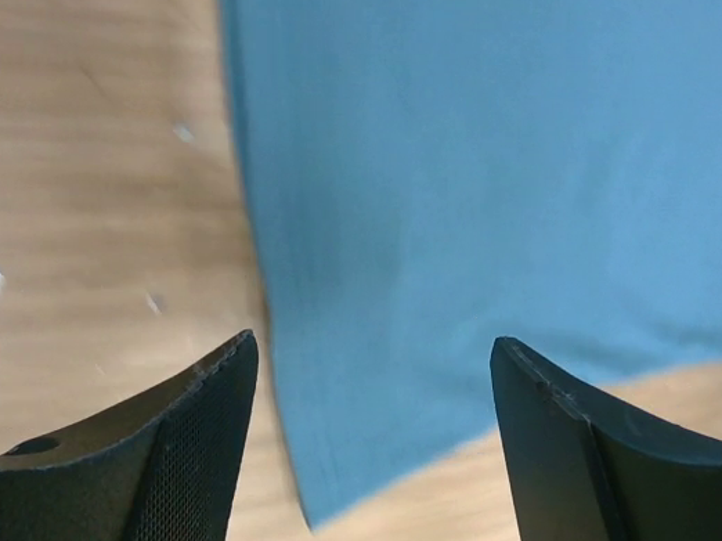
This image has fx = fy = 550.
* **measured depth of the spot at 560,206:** 22.7 cm.
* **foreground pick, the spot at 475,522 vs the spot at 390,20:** The spot at 390,20.
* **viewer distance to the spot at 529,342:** 24.2 cm.
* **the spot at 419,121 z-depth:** 19.3 cm.
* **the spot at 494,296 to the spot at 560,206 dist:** 4.8 cm.
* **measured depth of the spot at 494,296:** 22.8 cm.
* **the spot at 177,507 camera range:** 9.2 cm.
